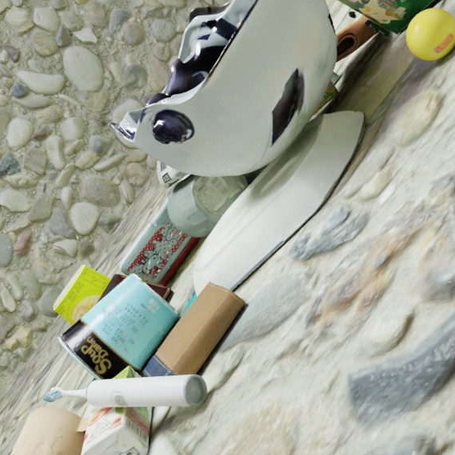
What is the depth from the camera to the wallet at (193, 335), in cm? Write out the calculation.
Edge pixels: (226, 288), (164, 375)
Actual size parallel to the image plane ≈ 10.2 cm
Size in the image = √((226 − 164)² + (375 − 288)²) = 107 px
Focal length ≈ 740 px
Depth = focal length × actual size / size in the image = 740 × 10.2 / 107 = 70.5 cm
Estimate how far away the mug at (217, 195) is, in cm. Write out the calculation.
Edge pixels: (262, 167), (203, 237)
Actual size parallel to the image plane ≈ 12.0 cm
Size in the image = √((262 − 203)² + (237 − 167)²) = 92 px
Depth = focal length × actual size / size in the image = 740 × 12.0 / 92 = 96.5 cm
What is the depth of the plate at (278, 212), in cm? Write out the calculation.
Edge pixels: (363, 115), (194, 289)
Actual size parallel to the image plane ≈ 25.0 cm
Size in the image = √((363 − 194)² + (289 − 115)²) = 243 px
Depth = focal length × actual size / size in the image = 740 × 25.0 / 243 = 76.1 cm
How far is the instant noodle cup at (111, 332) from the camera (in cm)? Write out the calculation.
Edge pixels: (84, 367), (159, 293)
Actual size parallel to the image plane ≈ 12.7 cm
Size in the image = √((159 − 84)² + (367 − 293)²) = 105 px
Depth = focal length × actual size / size in the image = 740 × 12.7 / 105 = 89.5 cm
